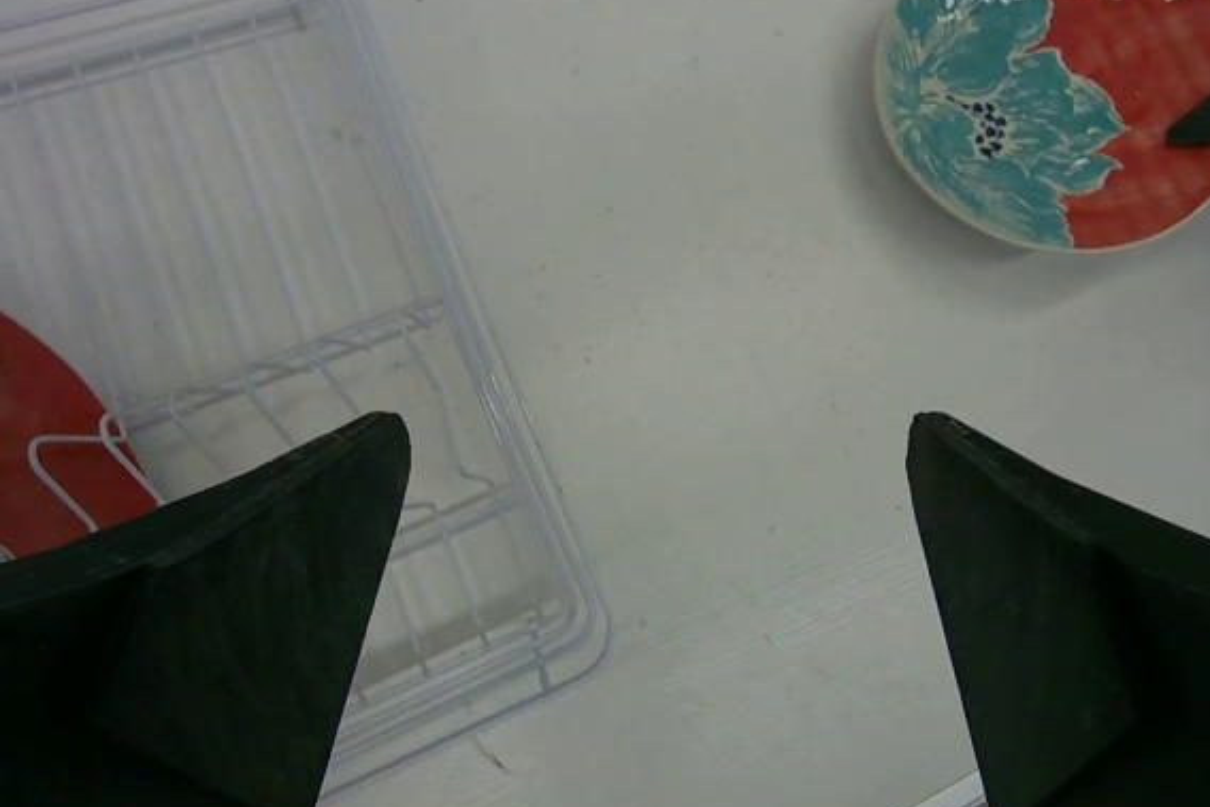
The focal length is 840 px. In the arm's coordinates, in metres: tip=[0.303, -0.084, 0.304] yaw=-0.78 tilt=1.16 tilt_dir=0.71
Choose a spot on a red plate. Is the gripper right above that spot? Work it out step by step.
Red plate: at (45, 399)
Spot straight below the gripper: (578, 518)
Offset right in the picture ≈ -0.231 m
Offset up in the picture ≈ 0.044 m
Picture right, in the arm's axes = (cos(yaw), sin(yaw)) = (cos(-0.78), sin(-0.78)) = (0.711, -0.703)
Picture up, in the arm's axes = (-sin(yaw), cos(yaw)) = (0.703, 0.711)
Move = offset right × picture right + offset up × picture up = -0.231 × (0.711, -0.703) + 0.044 × (0.703, 0.711) = (-0.133, 0.194) m
Goal = tip + move = (0.303, -0.084) + (-0.133, 0.194) = (0.170, 0.110) m
Distance to move = √((-0.133)² + 0.194²) = 0.235 m
Lined up (within 0.02 m)? 0.235 ≥ 0.02, so no
